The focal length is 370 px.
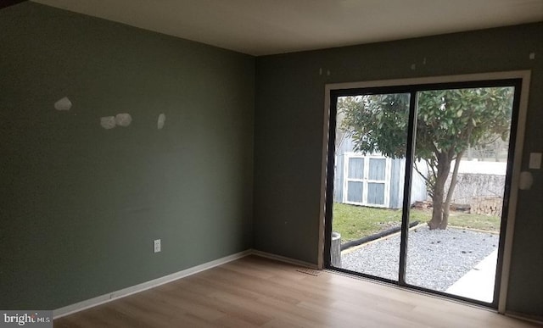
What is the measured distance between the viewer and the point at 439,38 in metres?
3.11

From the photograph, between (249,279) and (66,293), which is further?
(249,279)

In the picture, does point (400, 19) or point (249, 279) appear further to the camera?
point (249, 279)

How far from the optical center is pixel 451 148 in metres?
3.19

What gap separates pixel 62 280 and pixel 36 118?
1.21m

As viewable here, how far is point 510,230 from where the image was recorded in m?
2.90

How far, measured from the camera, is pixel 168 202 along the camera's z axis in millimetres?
3451

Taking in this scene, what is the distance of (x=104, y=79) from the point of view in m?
2.90

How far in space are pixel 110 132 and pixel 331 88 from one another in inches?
82.9

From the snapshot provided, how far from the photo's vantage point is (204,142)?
372 centimetres

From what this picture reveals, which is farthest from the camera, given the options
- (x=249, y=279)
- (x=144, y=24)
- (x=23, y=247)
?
(x=249, y=279)

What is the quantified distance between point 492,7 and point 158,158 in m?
2.80

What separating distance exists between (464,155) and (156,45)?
9.27 feet

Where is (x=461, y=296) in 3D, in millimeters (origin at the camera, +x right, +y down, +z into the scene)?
(1638, 1143, 3184)

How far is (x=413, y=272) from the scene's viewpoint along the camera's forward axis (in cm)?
345

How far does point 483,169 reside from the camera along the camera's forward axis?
3.07m

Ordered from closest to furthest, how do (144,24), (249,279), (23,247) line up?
(23,247), (144,24), (249,279)

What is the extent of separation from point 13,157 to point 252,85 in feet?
8.13

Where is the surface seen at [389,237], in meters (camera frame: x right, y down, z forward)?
(1.15, 0.71, 3.57)

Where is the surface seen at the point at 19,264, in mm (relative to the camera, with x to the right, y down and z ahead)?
(-1730, 689, 2535)

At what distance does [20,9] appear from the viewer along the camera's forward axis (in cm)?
244

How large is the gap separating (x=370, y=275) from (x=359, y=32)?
90.5 inches

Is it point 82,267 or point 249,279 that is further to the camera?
point 249,279
